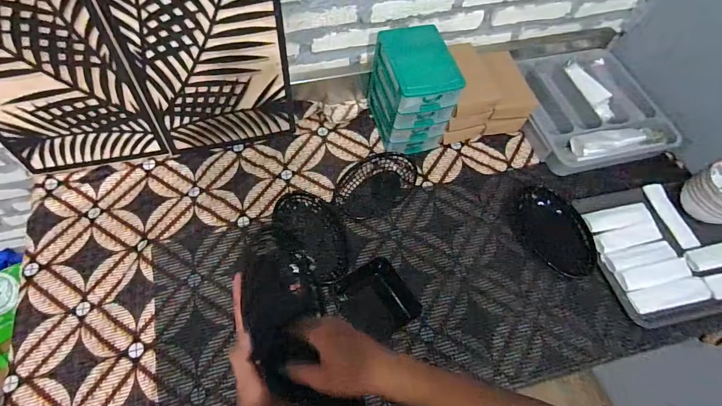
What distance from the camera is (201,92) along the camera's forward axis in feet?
2.475

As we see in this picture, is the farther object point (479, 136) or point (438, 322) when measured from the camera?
point (479, 136)

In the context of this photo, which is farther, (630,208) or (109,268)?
(630,208)

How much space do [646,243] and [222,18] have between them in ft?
3.140

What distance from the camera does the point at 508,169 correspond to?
904 millimetres

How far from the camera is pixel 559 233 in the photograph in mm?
800

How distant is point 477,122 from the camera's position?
3.003 ft

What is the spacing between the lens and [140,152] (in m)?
0.815

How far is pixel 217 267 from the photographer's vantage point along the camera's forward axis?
72.0 centimetres

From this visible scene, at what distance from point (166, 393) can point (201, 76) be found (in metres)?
0.595

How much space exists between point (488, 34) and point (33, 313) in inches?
45.28

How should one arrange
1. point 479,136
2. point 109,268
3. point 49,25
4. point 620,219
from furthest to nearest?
1. point 479,136
2. point 620,219
3. point 109,268
4. point 49,25

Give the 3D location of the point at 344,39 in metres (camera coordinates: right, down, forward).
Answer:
(-0.040, -0.368, 0.842)

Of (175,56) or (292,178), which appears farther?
(292,178)

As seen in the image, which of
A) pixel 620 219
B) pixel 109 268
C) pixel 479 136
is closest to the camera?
pixel 109 268

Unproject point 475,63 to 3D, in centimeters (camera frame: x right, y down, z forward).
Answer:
(26.3, -32.3, 88.8)

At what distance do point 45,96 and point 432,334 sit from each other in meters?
0.850

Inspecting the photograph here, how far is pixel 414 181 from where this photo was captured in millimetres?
851

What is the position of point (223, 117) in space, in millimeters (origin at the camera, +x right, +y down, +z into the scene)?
(-310, -191, 813)

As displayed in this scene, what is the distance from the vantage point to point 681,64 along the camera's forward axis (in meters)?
1.233

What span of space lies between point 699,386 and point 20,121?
6.310ft

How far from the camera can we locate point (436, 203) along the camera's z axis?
0.840 m

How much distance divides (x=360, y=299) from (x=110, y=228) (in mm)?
536
